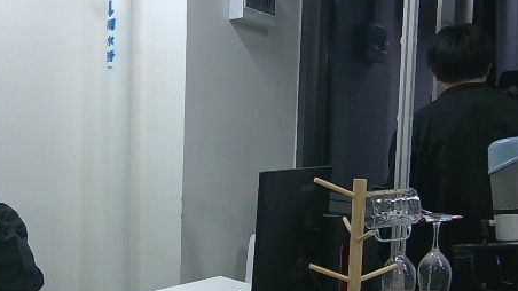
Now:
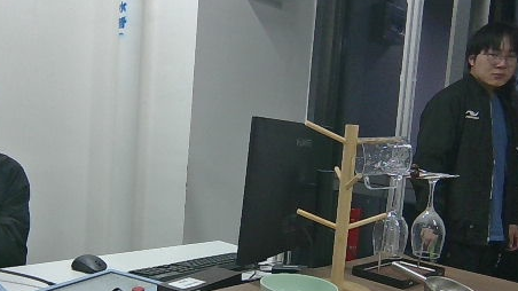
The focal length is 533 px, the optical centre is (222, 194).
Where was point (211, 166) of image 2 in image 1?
[205, 195]
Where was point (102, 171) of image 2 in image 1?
[95, 204]
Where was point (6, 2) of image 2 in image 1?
out of view
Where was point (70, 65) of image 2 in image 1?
[59, 100]
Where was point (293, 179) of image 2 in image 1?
[299, 225]
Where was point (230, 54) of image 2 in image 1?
[220, 83]
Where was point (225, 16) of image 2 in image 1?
[213, 46]
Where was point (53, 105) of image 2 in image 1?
[44, 141]
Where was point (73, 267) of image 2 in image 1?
out of view
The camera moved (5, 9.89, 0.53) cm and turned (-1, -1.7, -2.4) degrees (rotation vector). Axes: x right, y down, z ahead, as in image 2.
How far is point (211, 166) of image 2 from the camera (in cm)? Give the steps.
In image 1: (205, 195)
Lens distortion: small
With the camera's turn undone = (205, 195) rotated by (1, 1.7, 2.4) degrees = (221, 185)
Shift in y = 185 - 166 = 19 px
Pixels from centre = 185 - 194 = -9 px
Depth = (focal length * move down - pixels from centre * move ahead) / shift = (533 * 9.89 - (-9) * 0.53) / 19 = (5271.37 - (-4.77)) / 19 = 5276.14 / 19 = 277.7 cm
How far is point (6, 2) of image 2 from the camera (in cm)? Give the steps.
In image 1: out of view, so can't triangulate
Depth by eye: about 247.3 cm
